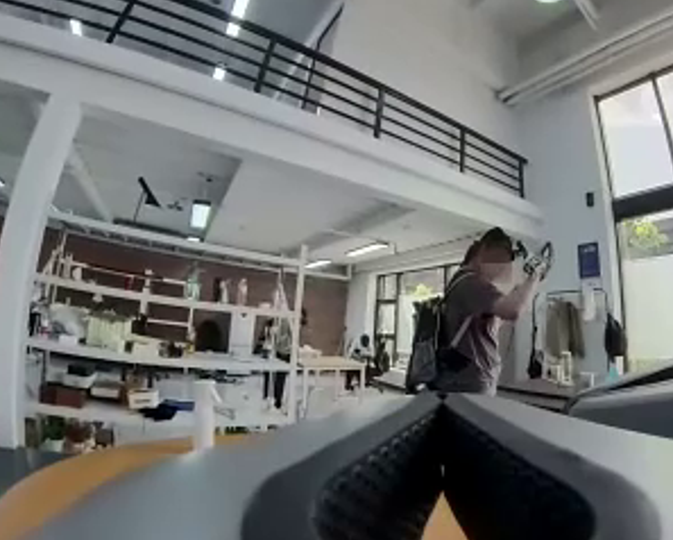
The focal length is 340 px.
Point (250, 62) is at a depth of 294cm.
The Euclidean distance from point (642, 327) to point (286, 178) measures 458cm.
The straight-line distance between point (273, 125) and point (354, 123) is 109cm.
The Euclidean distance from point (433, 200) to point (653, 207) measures 287cm.
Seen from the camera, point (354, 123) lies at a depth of 353cm.
